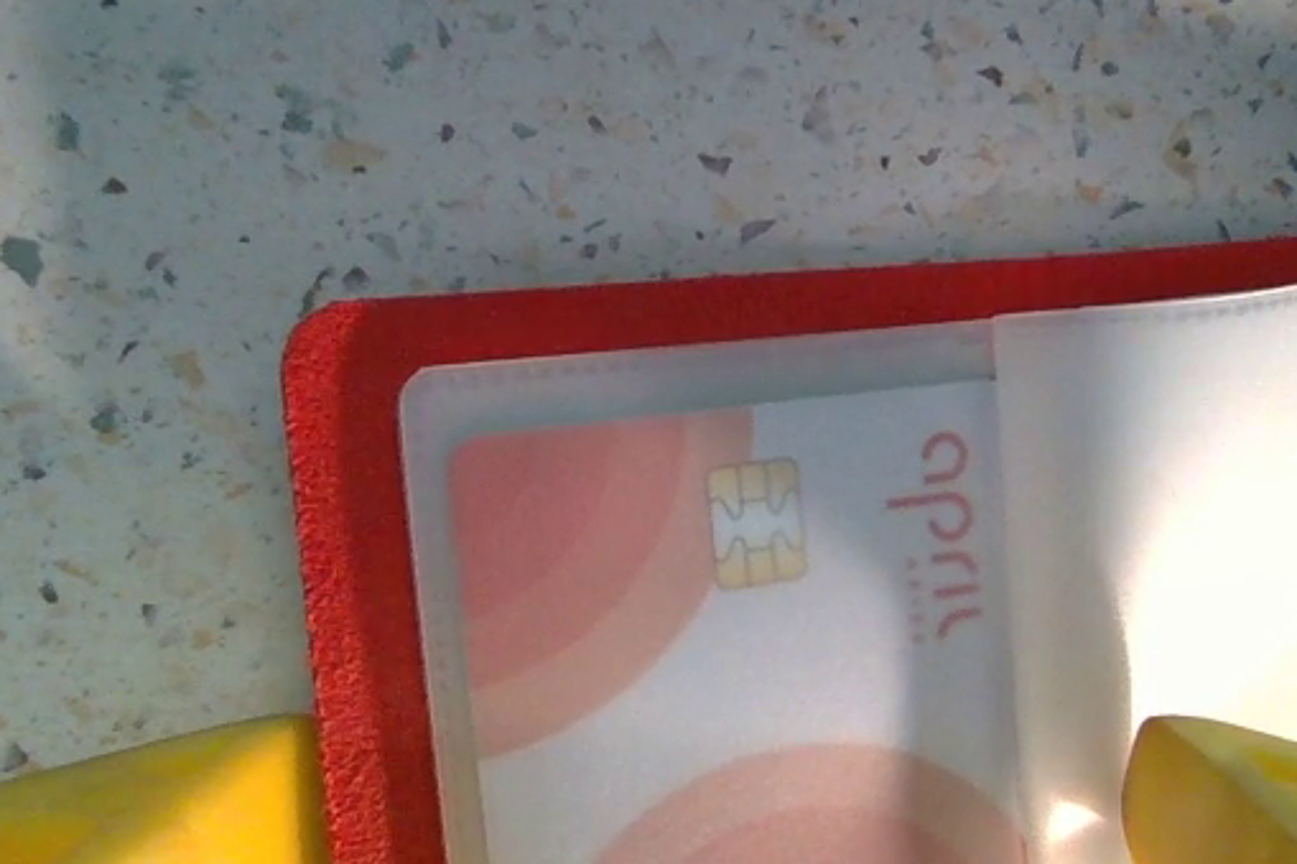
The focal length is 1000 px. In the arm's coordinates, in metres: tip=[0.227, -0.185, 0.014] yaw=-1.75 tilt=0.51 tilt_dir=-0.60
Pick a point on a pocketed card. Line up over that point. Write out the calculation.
Pocketed card: at (732, 615)
Spot straight below the gripper: (726, 768)
Gap right in the image ≈ -0.001 m
Gap up in the image ≈ 0.016 m
Image right, in the arm's axes = (cos(yaw), sin(yaw)) = (cos(-1.75), sin(-1.75)) = (-0.178, -0.984)
Image up, in the arm's axes = (-sin(yaw), cos(yaw)) = (0.984, -0.178)
Move = gap right × image right + gap up × image up = -0.001 × (-0.178, -0.984) + 0.016 × (0.984, -0.178) = (0.016, -0.002) m
New position = tip + move = (0.227, -0.185) + (0.016, -0.002) = (0.243, -0.187) m
Distance to move = √(0.016² + (-0.002)²) = 0.016 m
Lined up already (within 0.02 m)? 0.016 < 0.02, so yes
